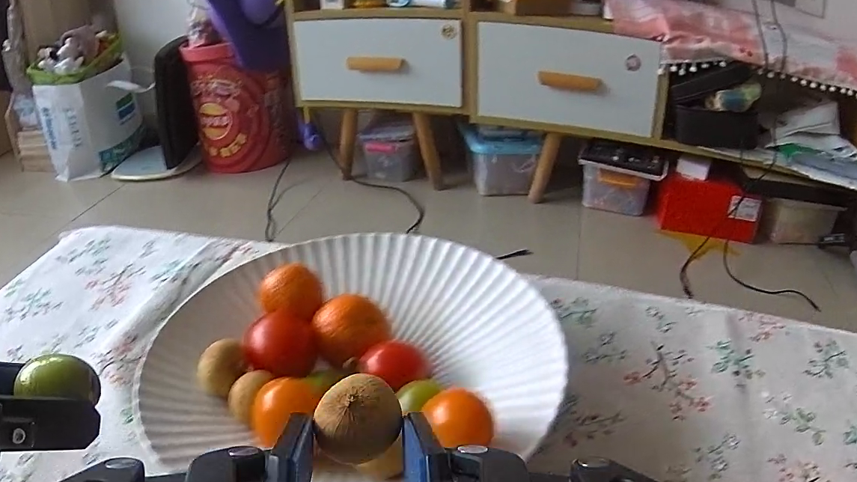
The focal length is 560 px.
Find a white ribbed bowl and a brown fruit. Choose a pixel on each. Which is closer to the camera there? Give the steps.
White ribbed bowl: at (474, 281), depth ≈ 31.1 cm
Brown fruit: at (356, 417), depth ≈ 13.8 cm
Depths: 13.8 < 31.1
Answer: brown fruit
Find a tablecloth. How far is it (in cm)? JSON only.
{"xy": [735, 387], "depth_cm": 27.1}
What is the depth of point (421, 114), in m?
1.146
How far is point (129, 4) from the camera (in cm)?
148.3
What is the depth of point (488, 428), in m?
0.202
